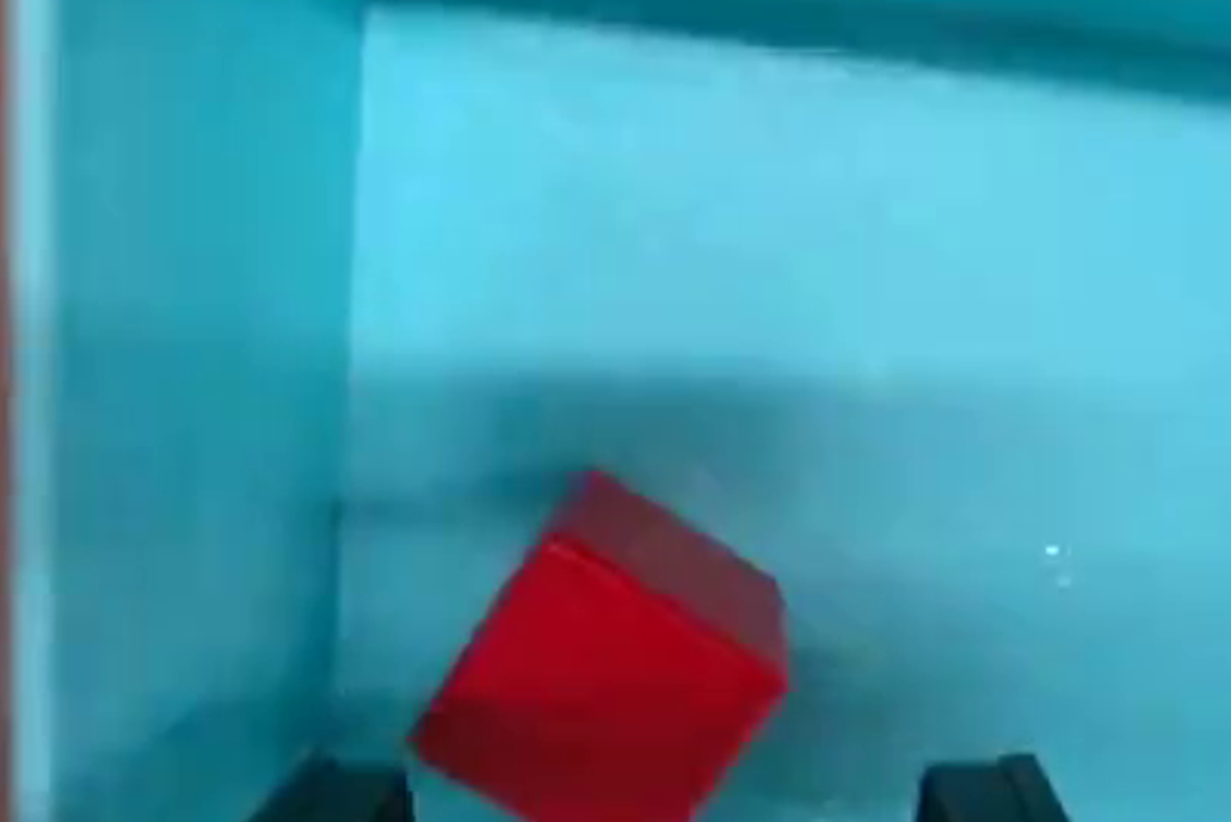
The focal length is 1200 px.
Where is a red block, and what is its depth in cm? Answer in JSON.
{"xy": [601, 669], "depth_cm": 19.8}
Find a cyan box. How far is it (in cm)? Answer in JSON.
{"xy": [1140, 367], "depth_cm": 24.3}
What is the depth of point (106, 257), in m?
0.150
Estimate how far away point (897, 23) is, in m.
0.229
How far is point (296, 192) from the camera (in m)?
0.205
